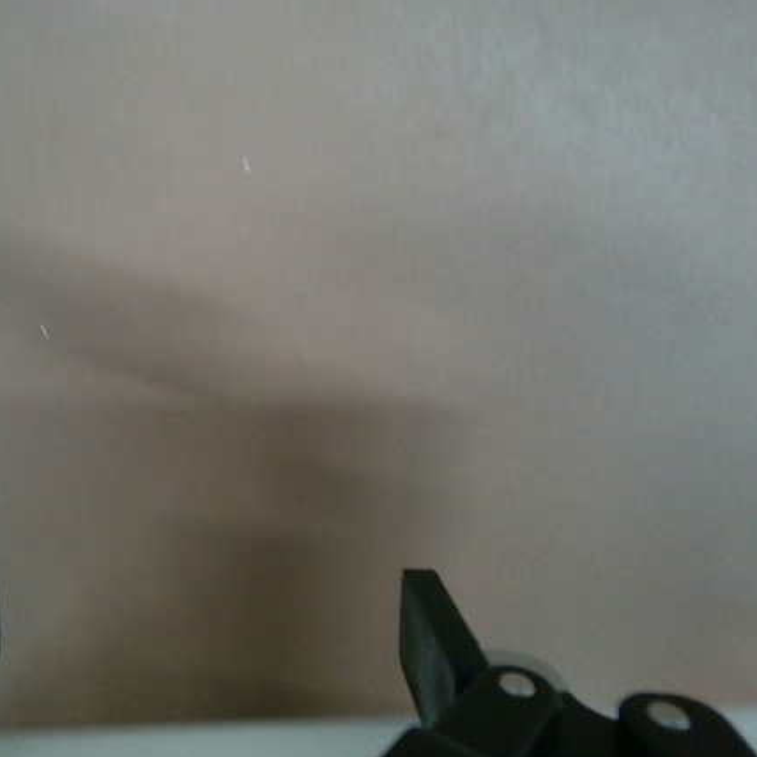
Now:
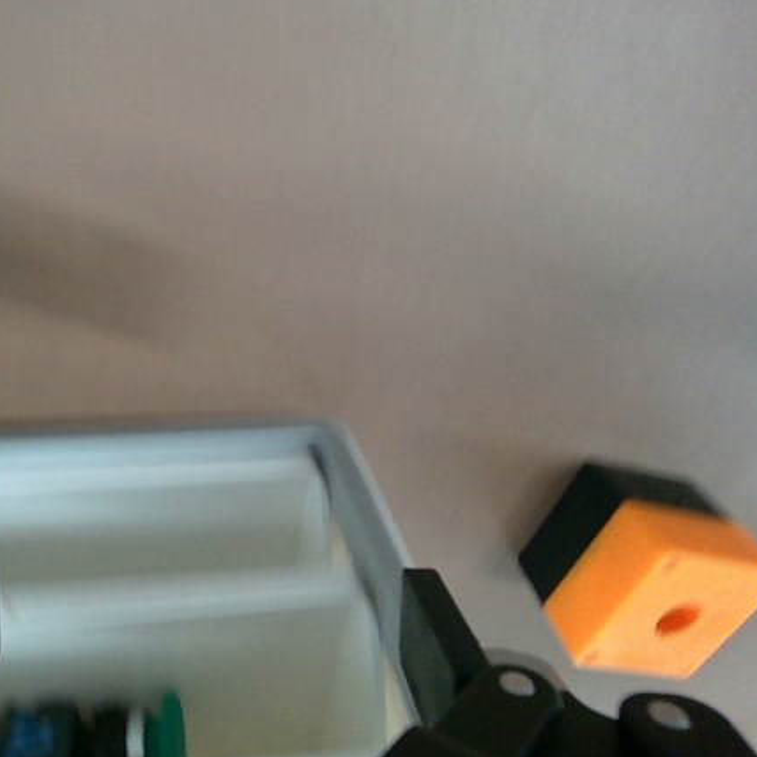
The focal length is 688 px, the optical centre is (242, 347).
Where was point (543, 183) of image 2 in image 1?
[707, 538]
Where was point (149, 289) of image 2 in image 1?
[356, 629]
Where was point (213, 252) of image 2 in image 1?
hidden
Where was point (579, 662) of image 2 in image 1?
out of view
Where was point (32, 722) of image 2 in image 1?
out of view
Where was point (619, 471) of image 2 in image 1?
out of view
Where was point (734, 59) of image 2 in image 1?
out of view
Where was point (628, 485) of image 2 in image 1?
out of view
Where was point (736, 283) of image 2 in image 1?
out of view
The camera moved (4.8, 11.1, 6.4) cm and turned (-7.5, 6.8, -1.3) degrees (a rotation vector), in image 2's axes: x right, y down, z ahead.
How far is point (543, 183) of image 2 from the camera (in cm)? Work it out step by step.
Same point in image 1: (707, 538)
Lens distortion: small
With the camera's turn undone = (707, 538) rotated by (7.5, -6.8, 1.3) degrees = (583, 443)
Parallax in y = 443 - 183 = 260 px
Pixels from centre = 443 - 347 = 96 px
Depth = (focal length · move down - pixels from centre · move ahead) / parallax = (688 · 11.1 - 96 · 6.4) / 260 = (7636.8 - 614.4) / 260 = 7022.4 / 260 = 27.0 cm
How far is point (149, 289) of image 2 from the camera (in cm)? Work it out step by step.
Same point in image 1: (356, 629)
Lens distortion: small
With the camera's turn undone = (356, 629) rotated by (7.5, -6.8, 1.3) degrees = (265, 527)
Parallax in y = 527 - 289 = 238 px
Pixels from centre = 527 - 347 = 180 px
Depth = (focal length · move down - pixels from centre · move ahead) / parallax = (688 · 11.1 - 180 · 6.4) / 238 = (7636.8 - 1152) / 238 = 6484.8 / 238 = 27.2 cm
